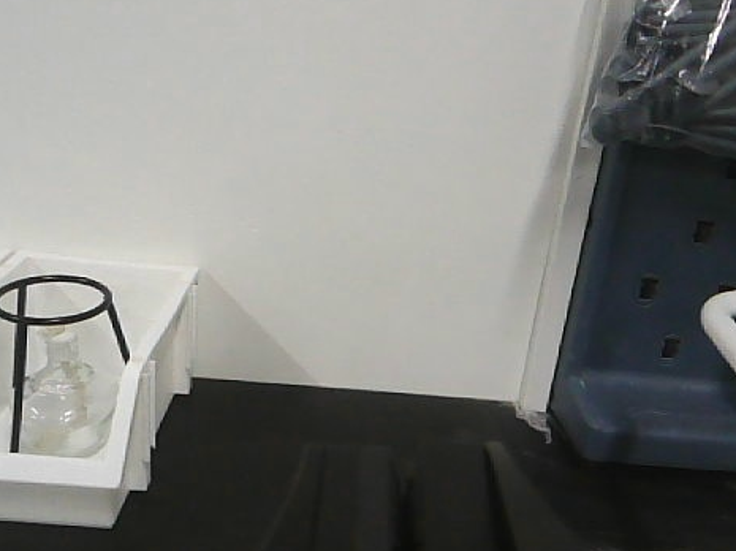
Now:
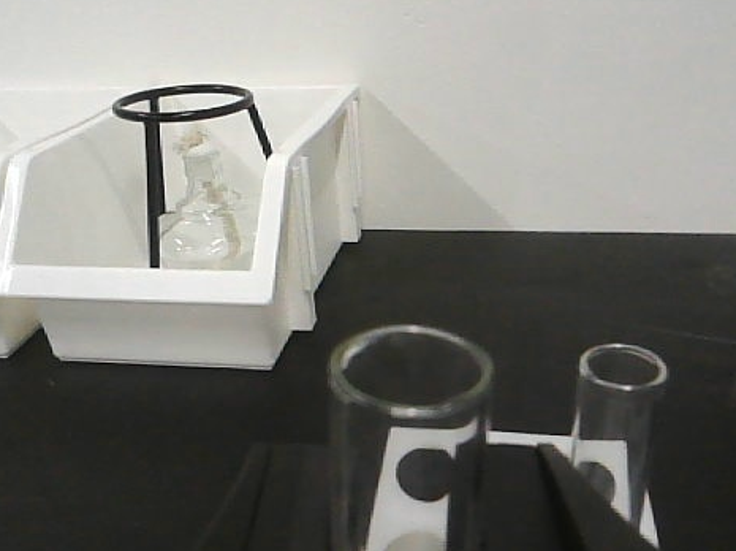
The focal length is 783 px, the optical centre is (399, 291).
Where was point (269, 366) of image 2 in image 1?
[111, 525]
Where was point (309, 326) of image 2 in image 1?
[144, 487]
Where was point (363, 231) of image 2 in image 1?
[193, 381]
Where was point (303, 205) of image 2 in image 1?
[148, 399]
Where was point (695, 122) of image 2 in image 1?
[455, 319]
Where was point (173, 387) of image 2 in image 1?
[28, 544]
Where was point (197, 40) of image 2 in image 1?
[60, 219]
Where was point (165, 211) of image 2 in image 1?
[28, 388]
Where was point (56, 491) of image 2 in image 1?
out of view
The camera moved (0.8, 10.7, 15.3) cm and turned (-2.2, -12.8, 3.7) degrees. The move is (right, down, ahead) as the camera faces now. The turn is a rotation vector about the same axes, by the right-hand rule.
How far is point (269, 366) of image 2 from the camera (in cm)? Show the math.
Match in image 1: (111, 525)
Lens distortion: small
Corrected for the turn = (111, 525) rotated by (2.2, 12.8, -3.7) degrees = (313, 493)
Disparity in y = 493 - 366 = 127 px
Pixels from centre = 493 - 291 = 202 px
Depth = (focal length * move down - pixels from centre * move ahead) / disparity = (783 * 10.7 - 202 * 15.3) / 127 = (8378.1 - 3090.6) / 127 = 5287.5 / 127 = 41.6 cm
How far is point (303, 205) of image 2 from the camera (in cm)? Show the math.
Match in image 1: (148, 399)
Lens distortion: small
Corrected for the turn = (148, 399) rotated by (2.2, 12.8, -3.7) degrees = (338, 374)
Disparity in y = 374 - 205 = 169 px
Pixels from centre = 374 - 291 = 83 px
Depth = (focal length * move down - pixels from centre * move ahead) / disparity = (783 * 10.7 - 83 * 15.3) / 169 = (8378.1 - 1269.9) / 169 = 7108.2 / 169 = 42.1 cm
